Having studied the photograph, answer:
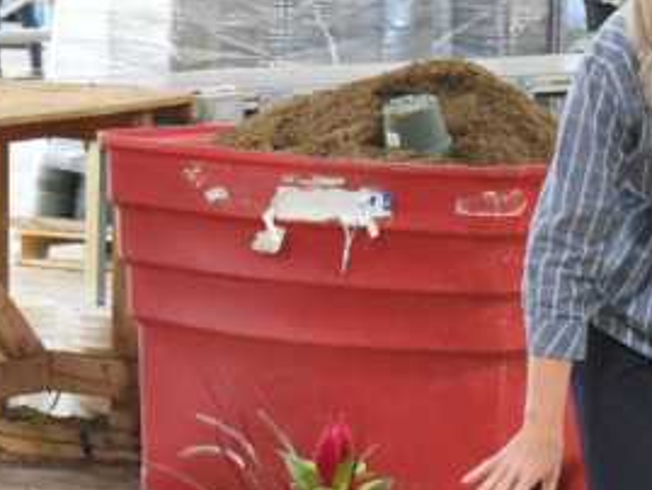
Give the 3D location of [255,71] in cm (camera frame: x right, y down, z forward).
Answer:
(-19, -46, 809)

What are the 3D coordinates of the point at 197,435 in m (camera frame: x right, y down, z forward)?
(-0.28, 0.41, 6.52)

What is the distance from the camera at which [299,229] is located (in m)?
6.21

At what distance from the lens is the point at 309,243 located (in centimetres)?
621

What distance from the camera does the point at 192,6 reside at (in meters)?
8.88

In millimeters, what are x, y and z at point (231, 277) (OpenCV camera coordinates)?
(-198, 69, 6345)

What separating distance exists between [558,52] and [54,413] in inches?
96.0

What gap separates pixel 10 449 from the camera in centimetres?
726

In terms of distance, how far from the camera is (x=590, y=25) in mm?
9459

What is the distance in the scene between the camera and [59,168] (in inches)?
422

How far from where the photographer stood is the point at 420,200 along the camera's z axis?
6066 millimetres

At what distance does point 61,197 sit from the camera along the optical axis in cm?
1086

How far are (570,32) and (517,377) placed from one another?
3.36 m

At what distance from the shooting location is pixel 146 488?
6666 millimetres
